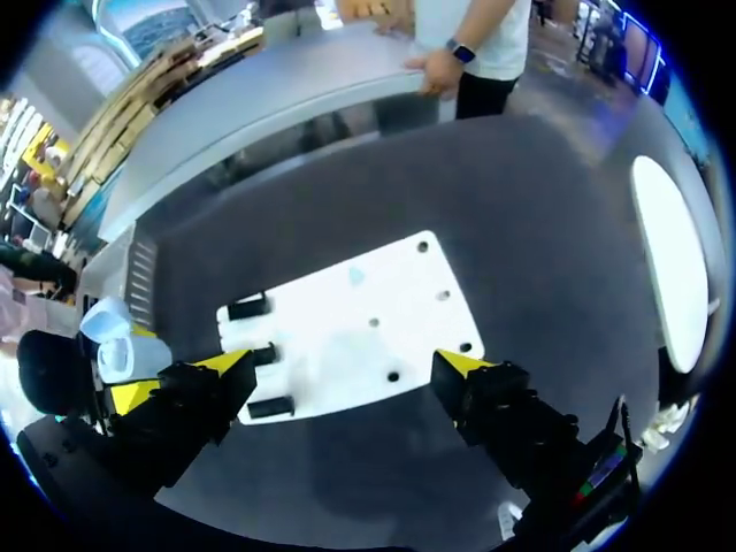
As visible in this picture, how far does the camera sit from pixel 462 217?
279mm

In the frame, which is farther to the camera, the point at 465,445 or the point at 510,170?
the point at 510,170

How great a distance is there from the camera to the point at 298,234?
0.314m

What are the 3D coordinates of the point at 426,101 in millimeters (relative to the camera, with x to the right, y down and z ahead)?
(169, -395, 459)

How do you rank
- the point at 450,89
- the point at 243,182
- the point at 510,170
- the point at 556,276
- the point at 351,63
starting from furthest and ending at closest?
1. the point at 243,182
2. the point at 351,63
3. the point at 450,89
4. the point at 510,170
5. the point at 556,276

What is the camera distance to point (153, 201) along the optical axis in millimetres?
506

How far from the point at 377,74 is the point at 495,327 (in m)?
0.545

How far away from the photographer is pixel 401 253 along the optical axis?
27.1 cm

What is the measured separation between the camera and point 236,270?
313 millimetres

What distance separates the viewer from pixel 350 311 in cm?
26.2

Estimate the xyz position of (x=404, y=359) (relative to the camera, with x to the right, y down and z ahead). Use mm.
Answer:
(51, 93, 235)

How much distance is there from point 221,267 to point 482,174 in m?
0.402

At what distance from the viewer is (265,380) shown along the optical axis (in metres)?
0.252

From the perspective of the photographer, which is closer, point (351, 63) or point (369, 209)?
point (369, 209)

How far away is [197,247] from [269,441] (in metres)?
0.314

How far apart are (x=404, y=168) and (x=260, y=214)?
220mm

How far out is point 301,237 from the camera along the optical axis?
0.310 meters

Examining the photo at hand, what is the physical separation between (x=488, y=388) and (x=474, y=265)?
0.718 ft

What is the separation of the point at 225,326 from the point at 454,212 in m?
0.330

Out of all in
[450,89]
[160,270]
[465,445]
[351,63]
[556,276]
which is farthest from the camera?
[351,63]

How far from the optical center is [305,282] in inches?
11.11

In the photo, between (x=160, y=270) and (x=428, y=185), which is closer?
(x=428, y=185)

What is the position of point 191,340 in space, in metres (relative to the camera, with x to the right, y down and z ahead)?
(-0.241, 0.107, 0.291)
